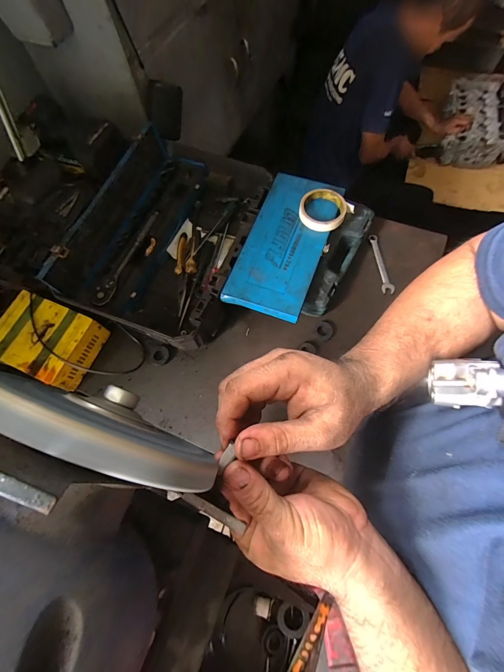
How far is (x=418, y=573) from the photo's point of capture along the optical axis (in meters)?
0.24

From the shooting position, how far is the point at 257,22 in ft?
3.53

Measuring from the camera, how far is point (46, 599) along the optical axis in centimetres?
11.4

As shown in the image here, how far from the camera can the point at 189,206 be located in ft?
2.39

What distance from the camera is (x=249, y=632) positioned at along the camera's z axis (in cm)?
31.4

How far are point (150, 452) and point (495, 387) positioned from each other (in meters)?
0.24

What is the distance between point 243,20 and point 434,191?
1055mm

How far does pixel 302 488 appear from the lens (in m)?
0.25

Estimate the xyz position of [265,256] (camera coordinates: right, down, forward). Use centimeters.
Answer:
(2.6, -15.4, 58.9)

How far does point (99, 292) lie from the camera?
0.61 meters

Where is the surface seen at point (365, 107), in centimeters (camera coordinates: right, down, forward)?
(46.3, -92.8, 123.7)

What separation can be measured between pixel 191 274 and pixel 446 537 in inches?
22.60

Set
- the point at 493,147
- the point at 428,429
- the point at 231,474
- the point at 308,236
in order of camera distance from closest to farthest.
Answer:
1. the point at 231,474
2. the point at 428,429
3. the point at 308,236
4. the point at 493,147

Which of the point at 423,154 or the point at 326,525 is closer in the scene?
the point at 326,525

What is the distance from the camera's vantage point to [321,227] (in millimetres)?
596

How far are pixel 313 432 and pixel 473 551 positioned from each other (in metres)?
0.14

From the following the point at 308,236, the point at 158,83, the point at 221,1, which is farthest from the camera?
the point at 221,1

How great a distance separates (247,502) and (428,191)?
1.70 meters

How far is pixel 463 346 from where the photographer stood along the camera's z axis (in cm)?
28.5

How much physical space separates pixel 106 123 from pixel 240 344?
54.7 centimetres

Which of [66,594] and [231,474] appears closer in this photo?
[66,594]

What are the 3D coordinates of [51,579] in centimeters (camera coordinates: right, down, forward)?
(-7.9, 9.6, 12.0)
